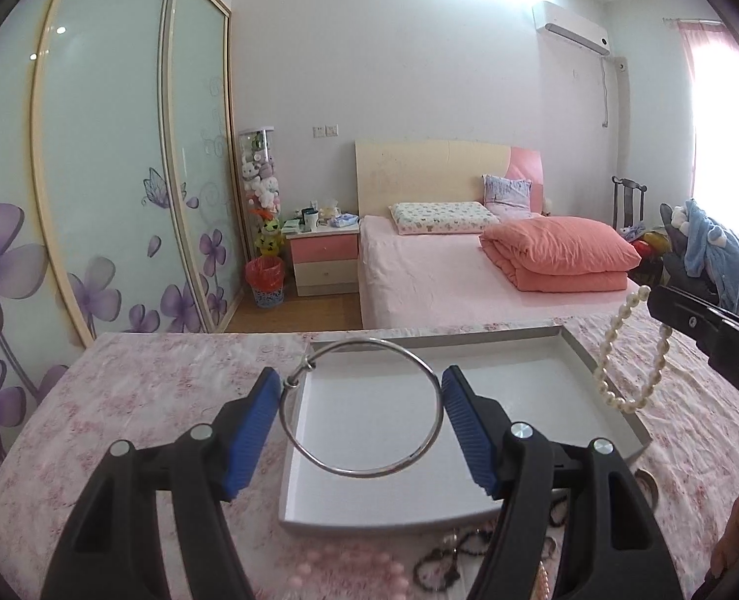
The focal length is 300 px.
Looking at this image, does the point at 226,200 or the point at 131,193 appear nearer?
the point at 131,193

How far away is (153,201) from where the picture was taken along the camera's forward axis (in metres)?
1.011

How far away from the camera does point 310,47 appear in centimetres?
152.9

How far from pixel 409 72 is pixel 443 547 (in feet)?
7.673

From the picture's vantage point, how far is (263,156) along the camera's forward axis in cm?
170.9

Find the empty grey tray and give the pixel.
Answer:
(535, 386)

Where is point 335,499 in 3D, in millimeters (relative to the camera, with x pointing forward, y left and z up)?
(197, 25, -155)

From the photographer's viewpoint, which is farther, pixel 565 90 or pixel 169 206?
pixel 565 90

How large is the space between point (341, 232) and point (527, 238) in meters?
1.117

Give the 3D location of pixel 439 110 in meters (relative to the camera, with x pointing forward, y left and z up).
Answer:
(1.812, -0.510, 1.352)

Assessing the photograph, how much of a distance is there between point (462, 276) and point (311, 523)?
119.4 centimetres

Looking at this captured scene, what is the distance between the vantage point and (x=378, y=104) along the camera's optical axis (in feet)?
5.836

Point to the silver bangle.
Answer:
(361, 410)

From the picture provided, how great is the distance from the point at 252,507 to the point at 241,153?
204.1cm

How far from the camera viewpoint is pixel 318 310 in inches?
73.90

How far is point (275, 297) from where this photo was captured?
1901mm

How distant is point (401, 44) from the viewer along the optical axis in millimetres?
1557

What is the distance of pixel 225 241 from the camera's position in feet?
5.820
